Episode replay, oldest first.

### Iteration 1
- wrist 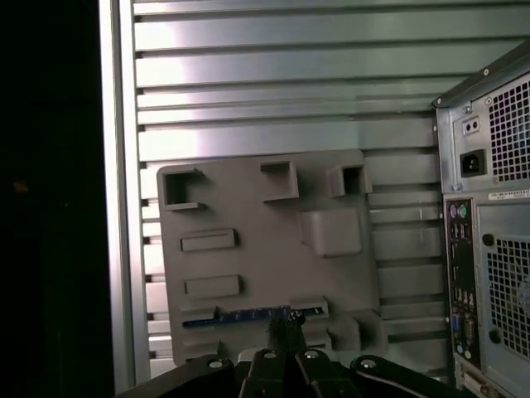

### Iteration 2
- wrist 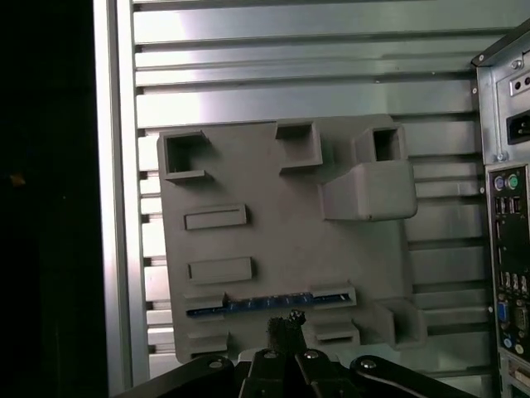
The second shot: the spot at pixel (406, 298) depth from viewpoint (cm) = 29.4
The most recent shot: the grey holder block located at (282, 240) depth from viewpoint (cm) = 29.5
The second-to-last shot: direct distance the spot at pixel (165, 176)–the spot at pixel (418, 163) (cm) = 26.3
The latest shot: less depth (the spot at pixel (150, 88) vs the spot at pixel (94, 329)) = spot at pixel (150, 88)
